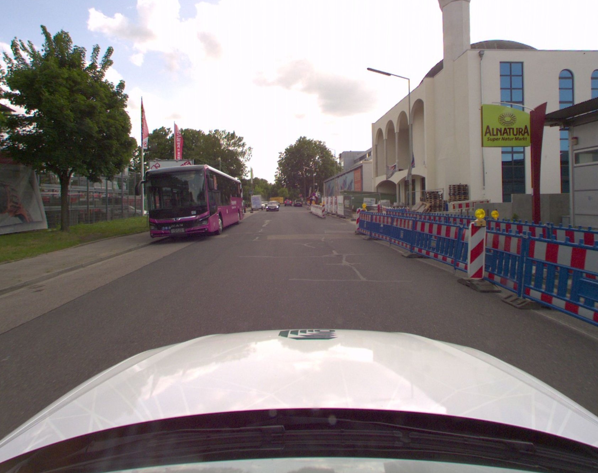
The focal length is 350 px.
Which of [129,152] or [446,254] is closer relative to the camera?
[446,254]

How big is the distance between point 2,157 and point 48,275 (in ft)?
38.0

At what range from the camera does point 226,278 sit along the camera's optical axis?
6.85 meters

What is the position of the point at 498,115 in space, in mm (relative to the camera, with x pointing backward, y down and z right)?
(-13355, -4808, 7994)

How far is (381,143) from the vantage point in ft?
149

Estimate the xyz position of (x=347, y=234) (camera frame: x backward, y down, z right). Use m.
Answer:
(-15.46, -0.14, 2.15)

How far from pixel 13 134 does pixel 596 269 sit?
19131 mm

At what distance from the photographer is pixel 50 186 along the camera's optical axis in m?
19.4

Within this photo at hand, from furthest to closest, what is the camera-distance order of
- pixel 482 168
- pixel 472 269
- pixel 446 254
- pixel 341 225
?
pixel 482 168 > pixel 341 225 > pixel 446 254 > pixel 472 269

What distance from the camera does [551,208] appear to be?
17.4 m

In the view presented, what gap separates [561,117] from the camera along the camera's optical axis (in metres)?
14.2

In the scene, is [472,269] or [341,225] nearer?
[472,269]

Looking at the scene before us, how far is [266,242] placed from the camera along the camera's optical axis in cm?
1253

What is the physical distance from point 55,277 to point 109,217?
844 inches

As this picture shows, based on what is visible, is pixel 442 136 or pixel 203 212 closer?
pixel 203 212

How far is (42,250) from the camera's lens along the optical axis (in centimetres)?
1165

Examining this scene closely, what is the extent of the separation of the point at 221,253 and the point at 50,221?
49.1ft

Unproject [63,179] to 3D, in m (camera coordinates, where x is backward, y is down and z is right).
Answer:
(-16.88, -2.79, -11.59)

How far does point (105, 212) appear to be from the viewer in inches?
1009

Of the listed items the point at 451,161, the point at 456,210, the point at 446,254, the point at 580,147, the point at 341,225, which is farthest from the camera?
the point at 451,161

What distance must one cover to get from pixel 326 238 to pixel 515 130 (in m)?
8.78

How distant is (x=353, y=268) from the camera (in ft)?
25.3

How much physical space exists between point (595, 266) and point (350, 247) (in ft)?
23.3
